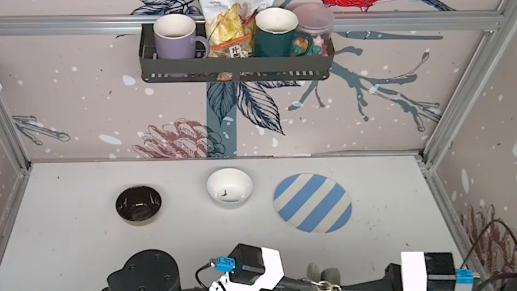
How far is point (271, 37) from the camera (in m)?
0.819
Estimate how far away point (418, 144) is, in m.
1.268
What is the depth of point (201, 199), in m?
1.133
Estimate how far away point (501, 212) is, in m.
0.988
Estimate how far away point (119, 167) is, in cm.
124.2
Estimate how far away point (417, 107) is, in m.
1.197
